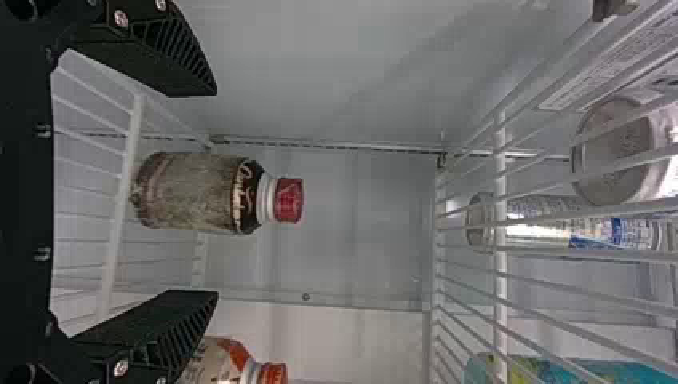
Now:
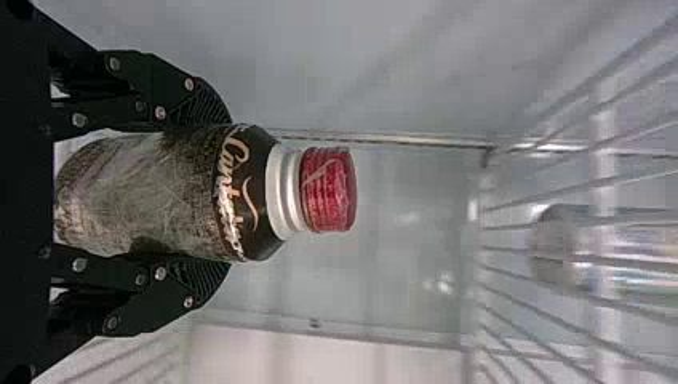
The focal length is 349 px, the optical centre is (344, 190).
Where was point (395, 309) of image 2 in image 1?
[371, 282]
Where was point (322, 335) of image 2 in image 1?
[311, 304]
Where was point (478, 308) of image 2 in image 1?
[436, 277]
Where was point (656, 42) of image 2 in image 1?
[519, 92]
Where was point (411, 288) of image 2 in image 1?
[384, 265]
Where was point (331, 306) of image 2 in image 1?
[320, 281]
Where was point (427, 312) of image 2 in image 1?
[397, 284]
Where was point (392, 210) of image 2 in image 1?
[368, 203]
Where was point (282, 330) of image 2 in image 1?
[279, 302]
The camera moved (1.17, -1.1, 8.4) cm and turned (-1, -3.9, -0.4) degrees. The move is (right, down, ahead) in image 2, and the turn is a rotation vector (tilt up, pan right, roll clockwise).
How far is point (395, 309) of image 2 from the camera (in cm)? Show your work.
Match in image 1: (371, 282)
Lens distortion: small
Without the rotation = (371, 282) rotated by (1, 3.9, 0.4) degrees = (394, 276)
Shift in y = 276 - 309 = -33 px
Pixels from centre = 276 - 190 = 86 px
Depth = (focal length * move down - pixels from centre * move ahead) / shift = (349 * (-1.1) - 86 * 8.4) / (-33) = (-383.9 - 722.4) / (-33) = -1106.3 / (-33) = 33.5 cm
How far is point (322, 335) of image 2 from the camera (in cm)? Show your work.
Match in image 1: (311, 304)
Lens distortion: small
Without the rotation = (311, 304) rotated by (1, 3.9, 0.4) degrees = (334, 297)
Shift in y = 297 - 335 = -38 px
Pixels from centre = 297 - 190 = 107 px
Depth = (focal length * move down - pixels from centre * move ahead) / shift = (349 * (-1.1) - 107 * 8.4) / (-38) = (-383.9 - 898.8) / (-38) = -1282.7 / (-38) = 33.8 cm
